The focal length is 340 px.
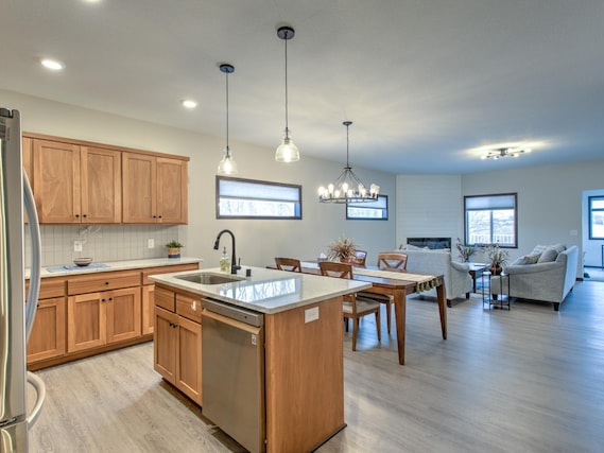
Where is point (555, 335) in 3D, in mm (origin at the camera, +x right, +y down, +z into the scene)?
(2945, 1269, 3876)

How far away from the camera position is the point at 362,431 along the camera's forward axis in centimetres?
217

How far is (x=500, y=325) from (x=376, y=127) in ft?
10.1

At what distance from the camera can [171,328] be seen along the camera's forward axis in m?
2.60

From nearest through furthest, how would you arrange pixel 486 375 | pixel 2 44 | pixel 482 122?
pixel 2 44
pixel 486 375
pixel 482 122

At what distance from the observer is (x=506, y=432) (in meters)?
2.12

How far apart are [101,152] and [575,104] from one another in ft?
17.4

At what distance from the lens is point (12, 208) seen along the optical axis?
98 cm

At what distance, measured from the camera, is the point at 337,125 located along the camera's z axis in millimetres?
4551

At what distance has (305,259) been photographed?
6.43m

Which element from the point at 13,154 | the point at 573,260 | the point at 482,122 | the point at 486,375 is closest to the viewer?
the point at 13,154

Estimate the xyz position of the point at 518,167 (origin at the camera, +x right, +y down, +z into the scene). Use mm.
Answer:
(5152, -1416, 7953)

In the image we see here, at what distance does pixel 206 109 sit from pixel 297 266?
6.90 feet

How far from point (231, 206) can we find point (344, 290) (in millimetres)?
3384

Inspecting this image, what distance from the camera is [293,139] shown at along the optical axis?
523cm

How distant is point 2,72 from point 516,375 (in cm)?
517

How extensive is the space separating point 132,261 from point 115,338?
921 millimetres

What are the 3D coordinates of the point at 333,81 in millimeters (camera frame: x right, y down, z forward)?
(297, -1362, 3142)

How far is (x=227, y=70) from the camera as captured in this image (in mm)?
2903

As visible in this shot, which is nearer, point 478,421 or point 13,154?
point 13,154

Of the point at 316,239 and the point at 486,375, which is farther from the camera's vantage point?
the point at 316,239

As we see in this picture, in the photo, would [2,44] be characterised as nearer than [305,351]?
No

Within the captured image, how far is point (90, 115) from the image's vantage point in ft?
12.6
